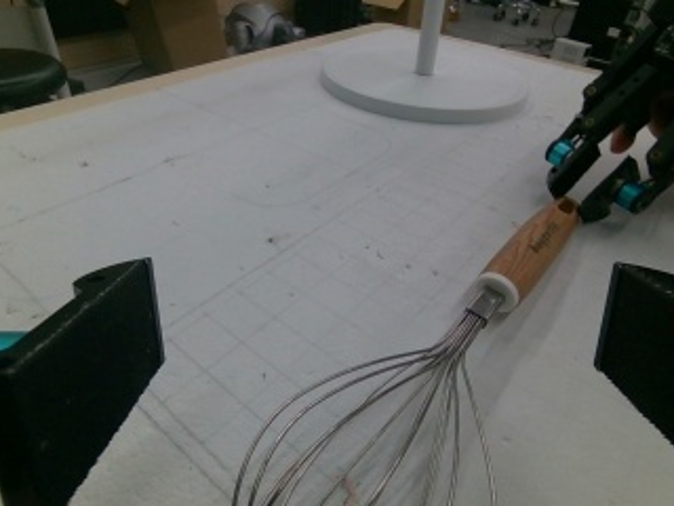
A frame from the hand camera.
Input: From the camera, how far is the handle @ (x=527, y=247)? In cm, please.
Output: 22.0 centimetres
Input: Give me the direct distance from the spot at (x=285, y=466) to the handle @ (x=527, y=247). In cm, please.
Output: 14.8 centimetres
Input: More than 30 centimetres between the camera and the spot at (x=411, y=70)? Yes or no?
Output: yes
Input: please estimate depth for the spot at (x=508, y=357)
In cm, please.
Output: 19.5 centimetres
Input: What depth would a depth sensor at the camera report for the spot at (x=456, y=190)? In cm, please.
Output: 30.4 centimetres
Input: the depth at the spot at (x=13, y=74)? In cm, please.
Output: 95.0 centimetres
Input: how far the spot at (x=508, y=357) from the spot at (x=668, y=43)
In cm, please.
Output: 21.5 centimetres
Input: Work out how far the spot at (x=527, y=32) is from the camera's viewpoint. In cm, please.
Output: 337.2 centimetres
